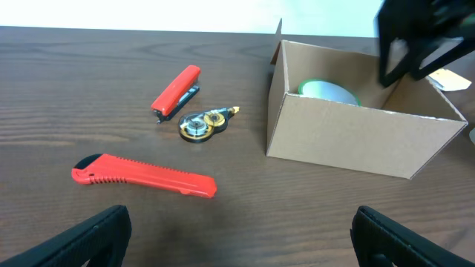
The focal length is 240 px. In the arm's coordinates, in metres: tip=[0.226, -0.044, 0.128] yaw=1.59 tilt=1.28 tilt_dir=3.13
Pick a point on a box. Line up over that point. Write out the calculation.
Box: at (381, 137)
Spot straight below the gripper: below the picture
Gap right in the picture ≈ 0.164 m
Gap up in the picture ≈ 0.142 m
Picture right, in the arm's axes = (cos(yaw), sin(yaw)) = (cos(1.59), sin(1.59)) = (-0.019, 1.000)
Picture up, in the arm's axes = (-sin(yaw), cos(yaw)) = (-1.000, -0.019)
Move = gap right · picture right + gap up · picture up = 0.164 · (-0.019, 1.000) + 0.142 · (-1.000, -0.019) = (-0.145, 0.161) m
New position = tip + move = (0.226, -0.044) + (-0.145, 0.161) = (0.081, 0.117) m
Length of the move = √((-0.145)² + 0.161²) = 0.217 m
Lined up before moving (within 0.02 m)? 0.217 ≥ 0.02, so no
